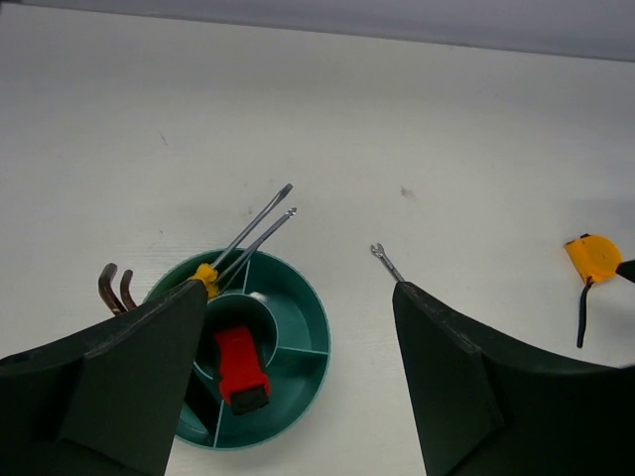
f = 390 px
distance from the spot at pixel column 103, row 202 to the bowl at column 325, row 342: 0.276 m
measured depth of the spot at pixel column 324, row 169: 0.469 m
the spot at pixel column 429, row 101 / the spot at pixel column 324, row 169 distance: 0.198 m
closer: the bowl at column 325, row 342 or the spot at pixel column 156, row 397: The spot at pixel column 156, row 397
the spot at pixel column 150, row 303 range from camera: 0.115 m
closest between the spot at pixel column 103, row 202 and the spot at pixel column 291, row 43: The spot at pixel column 103, row 202
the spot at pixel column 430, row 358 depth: 0.105 m
